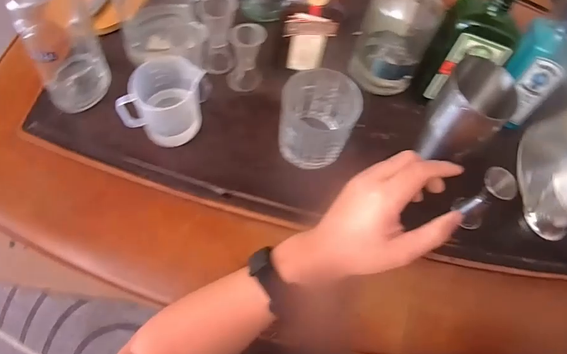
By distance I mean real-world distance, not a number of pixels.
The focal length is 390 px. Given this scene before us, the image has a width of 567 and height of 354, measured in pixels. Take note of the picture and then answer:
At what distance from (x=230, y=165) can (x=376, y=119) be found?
8.17 inches

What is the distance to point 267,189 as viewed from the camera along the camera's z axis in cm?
45.5

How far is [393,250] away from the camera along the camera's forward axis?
30.1 centimetres

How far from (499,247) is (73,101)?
22.89 inches

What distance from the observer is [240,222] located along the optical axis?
1.428ft

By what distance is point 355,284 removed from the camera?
43.2 cm

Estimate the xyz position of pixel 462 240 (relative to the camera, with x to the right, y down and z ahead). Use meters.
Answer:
(0.210, 0.080, 0.427)

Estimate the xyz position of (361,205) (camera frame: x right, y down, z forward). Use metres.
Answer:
(0.060, 0.023, 0.300)

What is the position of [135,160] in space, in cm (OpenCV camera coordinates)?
(-18.0, -1.6, 45.2)

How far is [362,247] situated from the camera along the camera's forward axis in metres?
0.300

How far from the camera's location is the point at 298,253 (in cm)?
32.3

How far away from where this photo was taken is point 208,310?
0.330 m

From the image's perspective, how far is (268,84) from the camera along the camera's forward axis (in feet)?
1.692

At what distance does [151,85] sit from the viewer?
44.5cm
